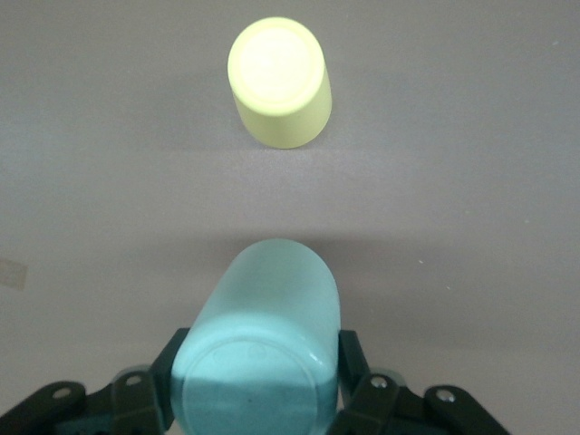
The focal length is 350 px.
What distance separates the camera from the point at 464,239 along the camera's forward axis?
0.937ft

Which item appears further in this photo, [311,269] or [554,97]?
[554,97]

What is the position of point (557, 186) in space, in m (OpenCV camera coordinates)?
(0.214, -0.026, 0.279)

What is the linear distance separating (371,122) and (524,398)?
26.4 cm

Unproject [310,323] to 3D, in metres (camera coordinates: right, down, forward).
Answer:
(0.006, 0.038, 0.125)

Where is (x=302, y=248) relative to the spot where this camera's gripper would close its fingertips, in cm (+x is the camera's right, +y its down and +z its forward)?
(1.6, -4.3, 3.2)

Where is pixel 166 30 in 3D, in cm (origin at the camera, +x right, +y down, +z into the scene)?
(-10.3, -15.4, 28.4)

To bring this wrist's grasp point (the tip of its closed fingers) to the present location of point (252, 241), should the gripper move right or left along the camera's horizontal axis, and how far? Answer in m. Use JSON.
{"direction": "left", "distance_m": 0.023}

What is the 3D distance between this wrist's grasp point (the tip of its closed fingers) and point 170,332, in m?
0.17

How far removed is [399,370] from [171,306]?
0.660 feet

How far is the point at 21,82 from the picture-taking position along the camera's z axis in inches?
11.49

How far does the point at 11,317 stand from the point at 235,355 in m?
0.30

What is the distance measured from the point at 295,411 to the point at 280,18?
0.654ft

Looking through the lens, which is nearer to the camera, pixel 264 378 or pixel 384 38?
pixel 264 378

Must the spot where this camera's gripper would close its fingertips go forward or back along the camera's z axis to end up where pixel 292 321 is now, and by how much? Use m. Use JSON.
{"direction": "back", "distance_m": 0.044}

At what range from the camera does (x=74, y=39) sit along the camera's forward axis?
0.29 meters

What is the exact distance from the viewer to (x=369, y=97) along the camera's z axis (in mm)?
281

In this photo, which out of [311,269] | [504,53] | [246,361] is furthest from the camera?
[504,53]

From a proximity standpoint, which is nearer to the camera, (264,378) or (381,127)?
(264,378)

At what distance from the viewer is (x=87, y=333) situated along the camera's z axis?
12.01 inches

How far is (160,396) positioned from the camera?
117 millimetres

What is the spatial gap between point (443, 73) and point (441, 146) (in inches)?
2.26

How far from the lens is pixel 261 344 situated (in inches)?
4.48

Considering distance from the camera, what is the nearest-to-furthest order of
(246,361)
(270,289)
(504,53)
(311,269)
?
1. (246,361)
2. (270,289)
3. (311,269)
4. (504,53)

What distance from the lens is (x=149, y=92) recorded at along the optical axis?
0.946 feet

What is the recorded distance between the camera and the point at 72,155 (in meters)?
0.29

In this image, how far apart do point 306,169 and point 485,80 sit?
0.16m
